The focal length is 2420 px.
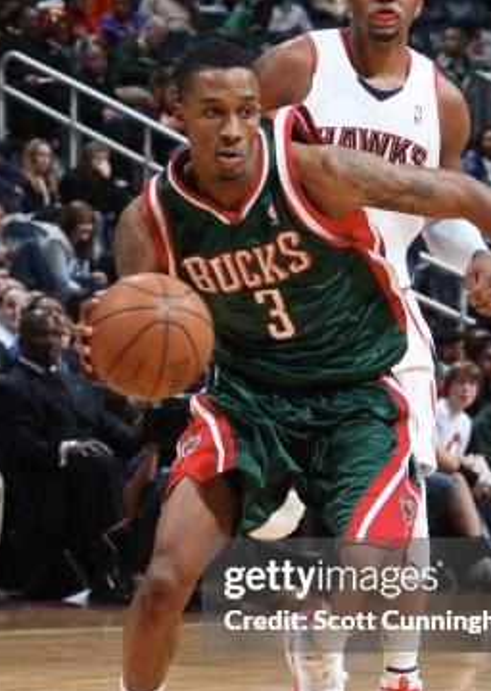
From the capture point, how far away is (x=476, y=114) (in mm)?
18483

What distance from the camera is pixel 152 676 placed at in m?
6.12

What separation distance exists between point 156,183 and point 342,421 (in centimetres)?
80

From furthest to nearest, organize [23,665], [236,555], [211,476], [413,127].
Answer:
[236,555] > [23,665] > [413,127] > [211,476]

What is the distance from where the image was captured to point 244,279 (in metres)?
6.22

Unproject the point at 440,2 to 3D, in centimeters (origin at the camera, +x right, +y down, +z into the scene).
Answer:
(163, -287, 2035)

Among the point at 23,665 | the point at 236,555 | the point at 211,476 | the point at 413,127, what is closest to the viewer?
the point at 211,476

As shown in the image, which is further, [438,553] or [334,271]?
[438,553]

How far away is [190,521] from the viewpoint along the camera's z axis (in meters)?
6.08

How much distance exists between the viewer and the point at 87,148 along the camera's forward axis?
15.3 meters

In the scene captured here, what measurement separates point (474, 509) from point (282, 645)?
7.48 feet

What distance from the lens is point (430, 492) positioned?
12.6 metres

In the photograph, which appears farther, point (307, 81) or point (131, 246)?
point (307, 81)

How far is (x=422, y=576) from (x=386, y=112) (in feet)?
4.85

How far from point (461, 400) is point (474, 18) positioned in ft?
26.6

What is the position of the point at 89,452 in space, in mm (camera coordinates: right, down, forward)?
(-783, 533, 12115)

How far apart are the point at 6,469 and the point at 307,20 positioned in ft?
24.4

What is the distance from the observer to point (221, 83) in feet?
19.8

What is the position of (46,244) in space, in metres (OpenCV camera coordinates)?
(-1.14, -0.58, 13.89)

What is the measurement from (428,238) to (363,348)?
1.21 meters

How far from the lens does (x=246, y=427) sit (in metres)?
6.28

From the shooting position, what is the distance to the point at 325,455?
20.9 feet

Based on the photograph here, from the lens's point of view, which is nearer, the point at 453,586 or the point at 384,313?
the point at 384,313
